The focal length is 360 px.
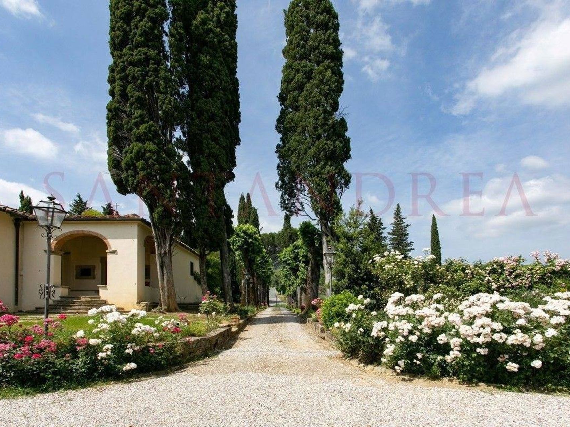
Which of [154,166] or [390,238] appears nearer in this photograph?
[154,166]

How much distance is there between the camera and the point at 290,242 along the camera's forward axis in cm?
3079

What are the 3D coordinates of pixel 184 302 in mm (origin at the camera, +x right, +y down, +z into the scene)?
(-5475, 4853, 19799)

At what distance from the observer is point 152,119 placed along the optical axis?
12979mm

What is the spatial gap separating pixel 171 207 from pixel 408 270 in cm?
813

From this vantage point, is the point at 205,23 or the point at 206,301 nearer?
the point at 206,301

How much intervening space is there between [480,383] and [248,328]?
998cm

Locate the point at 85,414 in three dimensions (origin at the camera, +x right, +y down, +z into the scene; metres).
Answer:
(-2.29, 2.32, 4.18)

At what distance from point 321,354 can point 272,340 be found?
279 cm

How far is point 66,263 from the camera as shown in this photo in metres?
17.1

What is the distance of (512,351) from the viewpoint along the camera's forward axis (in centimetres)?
487

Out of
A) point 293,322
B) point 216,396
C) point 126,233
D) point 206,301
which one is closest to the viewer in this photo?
point 216,396

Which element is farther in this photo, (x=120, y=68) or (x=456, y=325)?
(x=120, y=68)

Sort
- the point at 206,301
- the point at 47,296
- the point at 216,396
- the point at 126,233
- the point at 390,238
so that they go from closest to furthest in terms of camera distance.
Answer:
the point at 216,396
the point at 47,296
the point at 206,301
the point at 126,233
the point at 390,238

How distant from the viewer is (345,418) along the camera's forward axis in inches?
155

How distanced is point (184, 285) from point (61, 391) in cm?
1555

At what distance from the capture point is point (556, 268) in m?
10.1

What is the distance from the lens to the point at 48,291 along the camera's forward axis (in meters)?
6.22

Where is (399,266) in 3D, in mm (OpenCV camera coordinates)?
(3201, 1480, 10041)

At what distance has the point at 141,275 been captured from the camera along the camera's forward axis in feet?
45.5

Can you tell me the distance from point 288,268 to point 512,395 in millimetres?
22902

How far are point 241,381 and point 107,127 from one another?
10.8 m

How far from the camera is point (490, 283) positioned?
1007 centimetres
